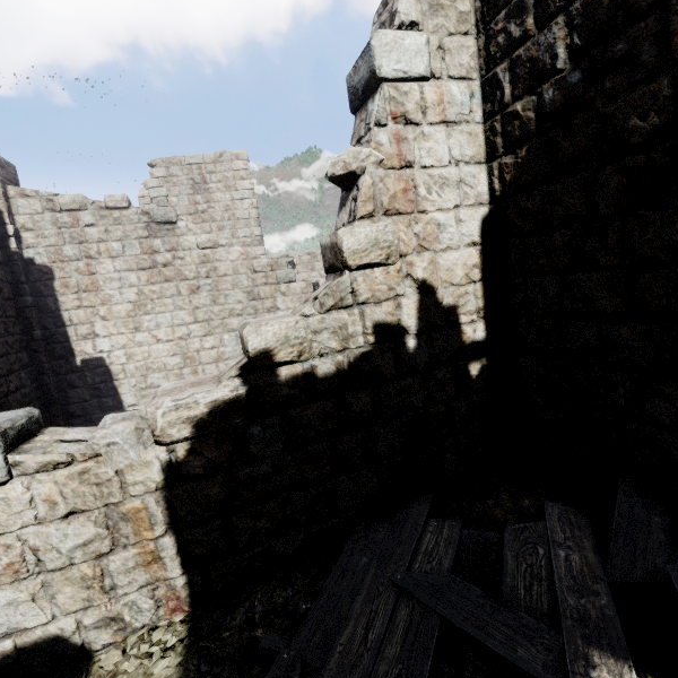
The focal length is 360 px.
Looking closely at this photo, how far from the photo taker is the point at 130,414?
11.7 feet

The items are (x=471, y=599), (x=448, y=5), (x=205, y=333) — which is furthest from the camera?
(x=205, y=333)

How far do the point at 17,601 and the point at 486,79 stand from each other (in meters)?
7.21

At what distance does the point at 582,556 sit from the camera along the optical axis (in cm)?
312

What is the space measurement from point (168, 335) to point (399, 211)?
10.0 meters

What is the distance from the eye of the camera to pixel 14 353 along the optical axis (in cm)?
960

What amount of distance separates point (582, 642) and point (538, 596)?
474mm

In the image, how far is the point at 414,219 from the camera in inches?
168

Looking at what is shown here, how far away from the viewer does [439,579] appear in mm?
3127

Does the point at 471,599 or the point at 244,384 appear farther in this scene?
the point at 244,384

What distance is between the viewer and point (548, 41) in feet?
11.7

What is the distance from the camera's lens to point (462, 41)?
4293mm

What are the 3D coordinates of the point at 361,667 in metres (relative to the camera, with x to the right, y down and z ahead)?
(0.16, 2.38, 2.57)

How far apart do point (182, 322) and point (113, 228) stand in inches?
136

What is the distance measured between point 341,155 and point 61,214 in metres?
10.7

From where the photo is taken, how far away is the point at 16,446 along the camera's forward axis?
10.7ft

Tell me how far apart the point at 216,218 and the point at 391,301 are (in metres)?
14.7

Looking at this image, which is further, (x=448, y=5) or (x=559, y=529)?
(x=448, y=5)

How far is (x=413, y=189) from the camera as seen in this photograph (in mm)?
4222

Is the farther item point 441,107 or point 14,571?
point 441,107

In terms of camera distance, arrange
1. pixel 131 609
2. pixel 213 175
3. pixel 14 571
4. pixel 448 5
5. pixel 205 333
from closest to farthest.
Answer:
pixel 14 571, pixel 131 609, pixel 448 5, pixel 205 333, pixel 213 175

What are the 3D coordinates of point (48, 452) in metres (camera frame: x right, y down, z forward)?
(-2.62, 1.03, 3.22)

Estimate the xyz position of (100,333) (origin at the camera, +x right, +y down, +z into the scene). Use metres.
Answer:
(-7.46, -0.15, 11.23)
